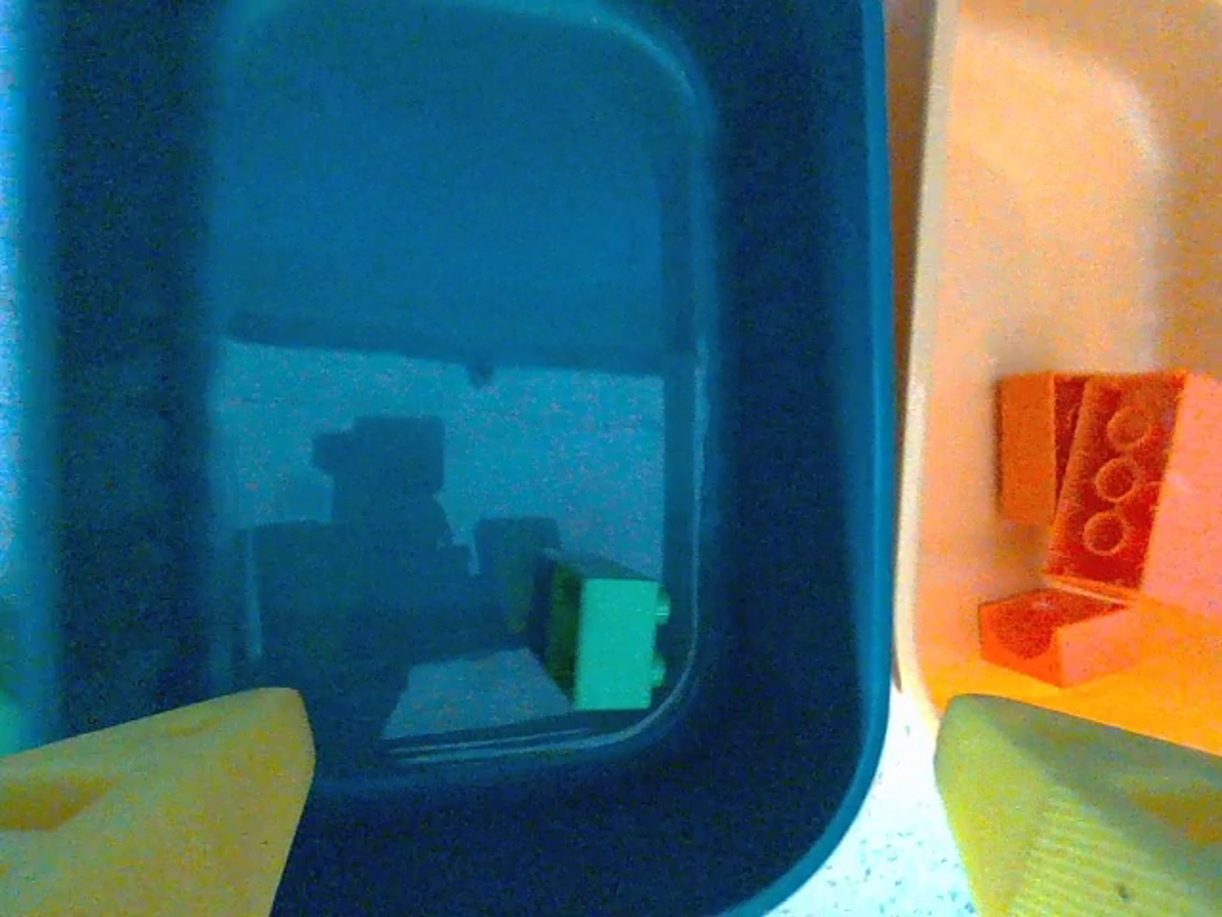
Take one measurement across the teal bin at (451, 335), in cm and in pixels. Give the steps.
True size ≈ 16.5 cm
Edges: (16, 457), (892, 457)
Size in pixels = 892 − 16 = 876 px
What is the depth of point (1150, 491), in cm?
20.8
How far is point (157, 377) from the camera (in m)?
0.16
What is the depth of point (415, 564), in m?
0.20
